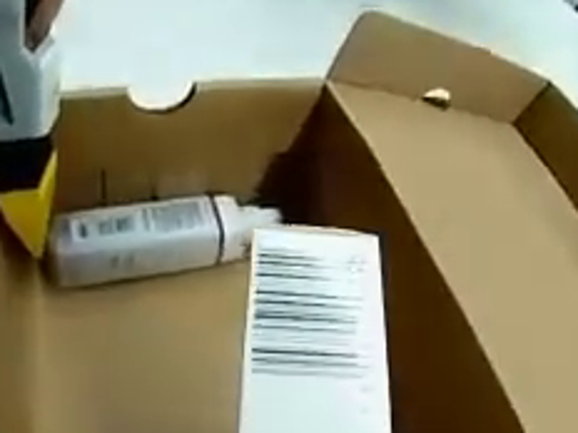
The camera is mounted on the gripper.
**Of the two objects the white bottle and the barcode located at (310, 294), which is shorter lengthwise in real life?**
The barcode

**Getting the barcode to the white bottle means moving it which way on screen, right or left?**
Left

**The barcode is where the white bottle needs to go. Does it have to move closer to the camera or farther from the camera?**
Closer

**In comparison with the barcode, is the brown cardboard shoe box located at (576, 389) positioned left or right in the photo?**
Right

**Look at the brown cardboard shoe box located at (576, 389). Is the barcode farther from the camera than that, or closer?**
Closer

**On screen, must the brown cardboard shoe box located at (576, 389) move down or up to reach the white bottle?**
Up

